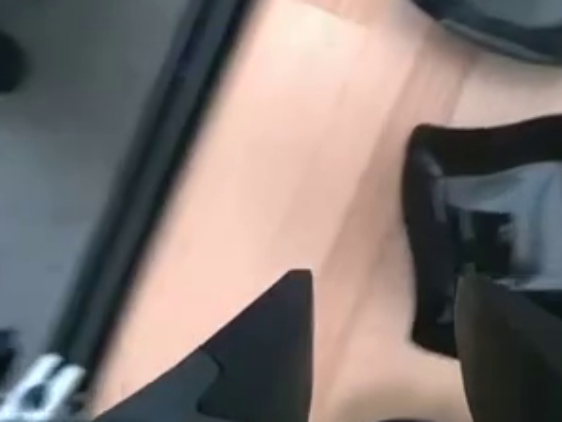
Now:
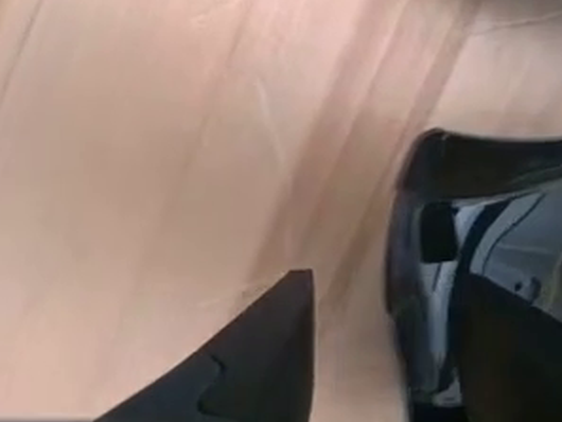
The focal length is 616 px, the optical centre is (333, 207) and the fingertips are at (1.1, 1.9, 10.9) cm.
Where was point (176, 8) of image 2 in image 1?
[311, 79]
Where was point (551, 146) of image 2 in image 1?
[487, 132]
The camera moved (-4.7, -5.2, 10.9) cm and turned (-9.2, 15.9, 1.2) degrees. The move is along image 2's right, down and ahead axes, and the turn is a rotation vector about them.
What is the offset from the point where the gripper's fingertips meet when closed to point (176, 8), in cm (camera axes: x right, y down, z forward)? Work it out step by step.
Same point in image 1: (311, 79)
Lens distortion: small
Without the rotation = (311, 79) rotated by (9.2, -15.9, -1.2) degrees = (123, -37)
Parallax in x = 123 - 176 = -53 px
Pixels from centre = 123 - 333 = -210 px
Depth = (focal length * move right - pixels from centre * move ahead) / parallax = (616 * (-4.7) - (-210) * 10.9) / (-53) = (-2895.2 - (-2289)) / (-53) = -606.2 / (-53) = 11.4 cm
Right of the camera = (x - centre x) * depth / focal length = (176 - 333) * 11.4 / 616 = -2.9 cm
Down from the camera = (y - centre y) * depth / focal length = (8 - 207) * 11.4 / 616 = -3.7 cm
Offset = (right, down, depth) - fingertips = (-2.9, -3.7, 11.4) - (1.1, 1.9, 10.9) = (-4.0, -5.6, 0.5) cm
Would closing now pinch that exact spot? no
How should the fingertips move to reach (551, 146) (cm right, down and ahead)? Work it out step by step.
Same point in image 1: (487, 132)
Lens distortion: small
Without the rotation = (487, 132) rotated by (9.2, -15.9, -1.2) degrees = (312, 30)
Parallax in x = 312 - 551 = -239 px
Pixels from centre = 312 - 333 = -21 px
Depth = (focal length * move right - pixels from centre * move ahead) / parallax = (616 * (-4.7) - (-21) * 10.9) / (-239) = (-2895.2 - (-228.9)) / (-239) = -2666.3 / (-239) = 11.2 cm
Right of the camera = (x - centre x) * depth / focal length = (551 - 333) * 11.2 / 616 = 4.0 cm
Down from the camera = (y - centre y) * depth / focal length = (146 - 207) * 11.2 / 616 = -1.1 cm
Offset = (right, down, depth) - fingertips = (4.0, -1.1, 11.2) - (1.1, 1.9, 10.9) = (2.9, -3.0, 0.3) cm
Would closing now pinch that exact spot? no
